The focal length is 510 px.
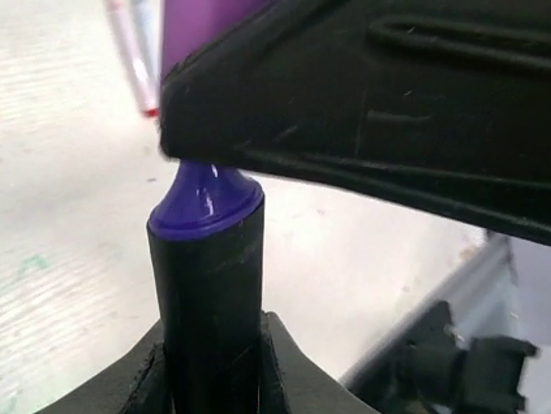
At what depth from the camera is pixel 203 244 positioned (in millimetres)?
94

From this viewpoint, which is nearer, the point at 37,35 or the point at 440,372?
the point at 37,35

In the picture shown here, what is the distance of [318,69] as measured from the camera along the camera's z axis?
7.3 centimetres

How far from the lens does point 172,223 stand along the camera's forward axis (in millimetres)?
94

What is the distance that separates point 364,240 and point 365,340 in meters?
0.104

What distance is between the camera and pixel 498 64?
7.1cm

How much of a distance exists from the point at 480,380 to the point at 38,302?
0.394 meters

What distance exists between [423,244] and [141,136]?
1.254ft

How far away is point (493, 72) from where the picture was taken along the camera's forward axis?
72 mm

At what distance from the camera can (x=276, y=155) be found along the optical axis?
3.05 inches

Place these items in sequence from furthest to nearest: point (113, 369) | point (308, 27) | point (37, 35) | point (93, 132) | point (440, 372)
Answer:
point (440, 372), point (93, 132), point (37, 35), point (113, 369), point (308, 27)

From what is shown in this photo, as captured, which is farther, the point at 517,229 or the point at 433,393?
the point at 433,393

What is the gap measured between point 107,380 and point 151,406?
0.010 meters

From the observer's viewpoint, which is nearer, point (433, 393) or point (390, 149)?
point (390, 149)

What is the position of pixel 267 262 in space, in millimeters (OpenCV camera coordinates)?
(-7, 47, 430)

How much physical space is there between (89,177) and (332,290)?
261mm

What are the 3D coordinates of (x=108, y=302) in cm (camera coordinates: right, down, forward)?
(-11.1, 6.4, 32.9)

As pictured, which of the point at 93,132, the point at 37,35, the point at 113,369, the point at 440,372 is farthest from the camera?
the point at 440,372

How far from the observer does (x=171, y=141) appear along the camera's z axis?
0.258ft

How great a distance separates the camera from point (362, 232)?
522mm

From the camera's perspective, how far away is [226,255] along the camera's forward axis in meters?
0.097

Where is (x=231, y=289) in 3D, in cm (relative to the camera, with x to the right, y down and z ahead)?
(-0.9, 1.7, 10.1)

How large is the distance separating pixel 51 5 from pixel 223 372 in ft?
0.926
